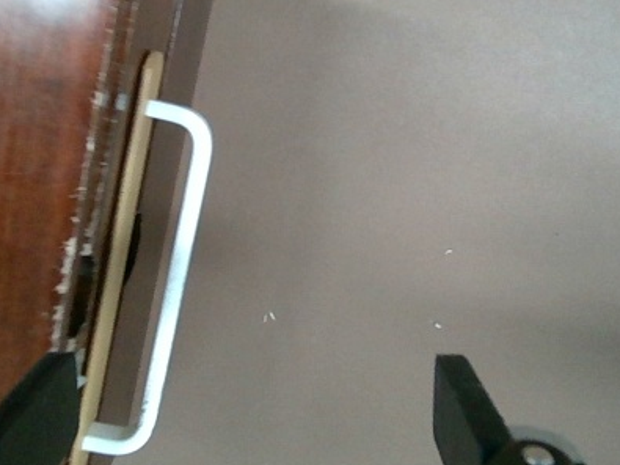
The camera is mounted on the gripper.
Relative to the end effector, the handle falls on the left.
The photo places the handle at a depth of eleven inches.
